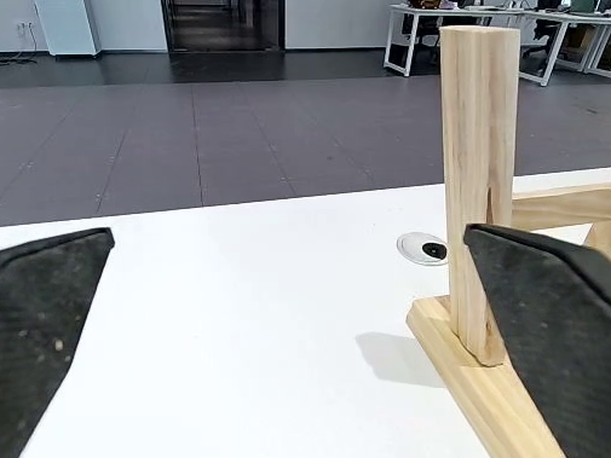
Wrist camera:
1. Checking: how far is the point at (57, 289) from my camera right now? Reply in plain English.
Relative to the camera, the point at (57, 289) sits at a depth of 7.8 cm.
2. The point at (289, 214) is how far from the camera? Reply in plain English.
Seen from the camera, the point at (289, 214) lies at a depth of 48.5 cm.
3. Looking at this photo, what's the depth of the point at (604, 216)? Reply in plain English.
The scene depth at the point at (604, 216) is 24.8 cm.
